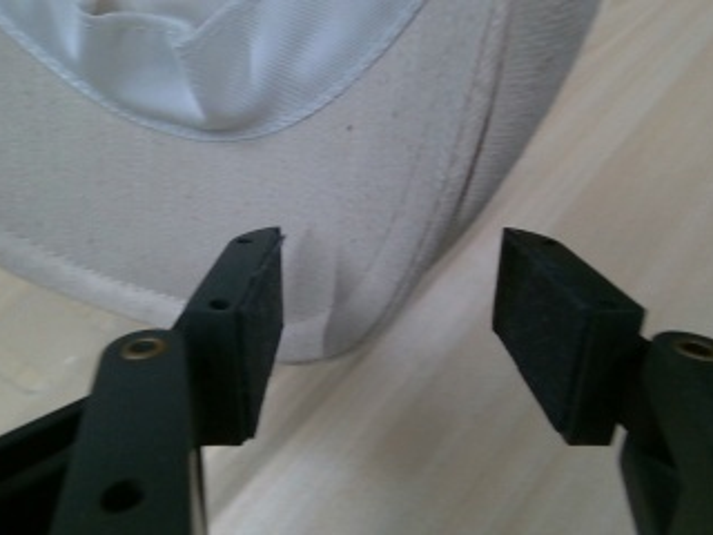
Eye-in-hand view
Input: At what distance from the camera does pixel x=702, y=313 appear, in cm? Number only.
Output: 19.2
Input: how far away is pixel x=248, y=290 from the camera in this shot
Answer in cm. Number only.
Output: 8.5
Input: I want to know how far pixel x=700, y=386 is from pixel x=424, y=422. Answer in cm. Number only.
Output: 13.9
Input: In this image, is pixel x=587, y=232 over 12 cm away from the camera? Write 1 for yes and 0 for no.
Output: 1
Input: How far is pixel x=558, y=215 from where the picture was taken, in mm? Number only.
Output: 236
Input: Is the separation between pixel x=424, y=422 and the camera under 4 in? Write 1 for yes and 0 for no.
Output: 0
